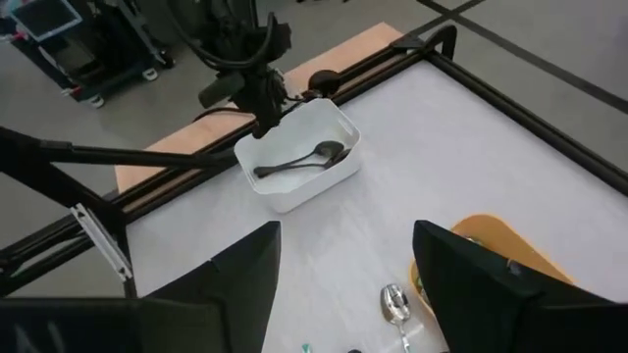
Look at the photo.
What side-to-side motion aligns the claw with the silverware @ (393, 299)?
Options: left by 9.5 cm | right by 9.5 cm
right by 9.5 cm
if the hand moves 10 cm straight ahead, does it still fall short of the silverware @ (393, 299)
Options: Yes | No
Yes
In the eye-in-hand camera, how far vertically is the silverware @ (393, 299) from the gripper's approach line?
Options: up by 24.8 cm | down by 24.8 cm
down by 24.8 cm
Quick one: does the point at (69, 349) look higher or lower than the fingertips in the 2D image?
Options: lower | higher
lower
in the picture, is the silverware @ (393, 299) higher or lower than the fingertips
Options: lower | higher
lower
